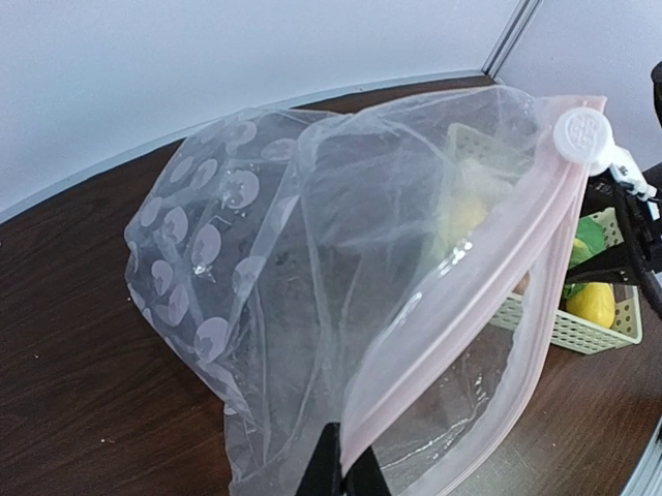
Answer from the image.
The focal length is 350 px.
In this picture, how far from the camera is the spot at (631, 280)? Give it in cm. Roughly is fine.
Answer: I'd say 22 cm.
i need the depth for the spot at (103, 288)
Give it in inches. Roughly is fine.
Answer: The camera is 11 in from the spot at (103, 288).
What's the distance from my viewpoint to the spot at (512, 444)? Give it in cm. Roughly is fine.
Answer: I'd estimate 30 cm.
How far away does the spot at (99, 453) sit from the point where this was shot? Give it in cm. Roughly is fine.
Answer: The spot at (99, 453) sits about 22 cm away.
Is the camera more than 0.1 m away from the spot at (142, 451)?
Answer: yes
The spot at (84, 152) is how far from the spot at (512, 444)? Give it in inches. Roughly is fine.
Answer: Estimated: 23 in.
